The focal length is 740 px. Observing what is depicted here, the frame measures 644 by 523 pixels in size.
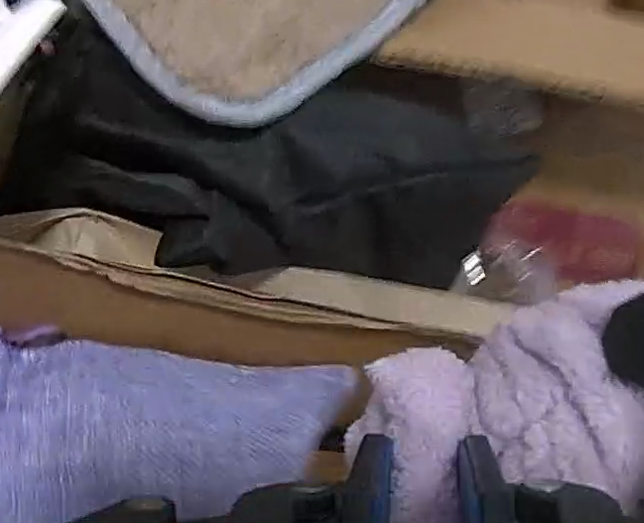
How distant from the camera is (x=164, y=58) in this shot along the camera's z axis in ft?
0.874

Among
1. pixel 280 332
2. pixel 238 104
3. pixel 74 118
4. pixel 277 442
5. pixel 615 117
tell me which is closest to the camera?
pixel 277 442

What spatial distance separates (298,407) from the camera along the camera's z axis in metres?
0.229

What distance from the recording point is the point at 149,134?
273 millimetres

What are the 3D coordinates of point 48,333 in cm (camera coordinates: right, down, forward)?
(-9.0, 2.3, 23.0)

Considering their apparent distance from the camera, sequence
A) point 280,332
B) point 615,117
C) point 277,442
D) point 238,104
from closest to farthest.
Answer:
1. point 277,442
2. point 280,332
3. point 238,104
4. point 615,117

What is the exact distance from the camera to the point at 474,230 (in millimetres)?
295

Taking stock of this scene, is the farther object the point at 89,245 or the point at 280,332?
the point at 89,245

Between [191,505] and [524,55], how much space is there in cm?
24.4

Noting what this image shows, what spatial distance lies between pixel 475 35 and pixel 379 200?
0.368 ft

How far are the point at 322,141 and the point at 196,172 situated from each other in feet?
0.158

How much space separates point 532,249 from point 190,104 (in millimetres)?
237

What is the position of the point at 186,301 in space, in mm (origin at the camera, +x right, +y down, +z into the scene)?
(-43, 12, 231)

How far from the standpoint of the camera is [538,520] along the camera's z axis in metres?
0.098

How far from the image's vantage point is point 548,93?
0.403 m

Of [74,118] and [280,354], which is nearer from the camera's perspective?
[280,354]

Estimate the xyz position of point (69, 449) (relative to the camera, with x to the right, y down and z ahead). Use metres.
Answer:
(-0.077, 0.055, 0.210)

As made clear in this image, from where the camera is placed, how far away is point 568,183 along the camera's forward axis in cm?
41.8

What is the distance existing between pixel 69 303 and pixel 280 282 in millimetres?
93

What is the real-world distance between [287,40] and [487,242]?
7.05 inches

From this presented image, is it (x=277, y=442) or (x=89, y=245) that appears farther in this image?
(x=89, y=245)

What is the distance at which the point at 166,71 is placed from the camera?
0.264m

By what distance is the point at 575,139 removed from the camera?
41.0 centimetres
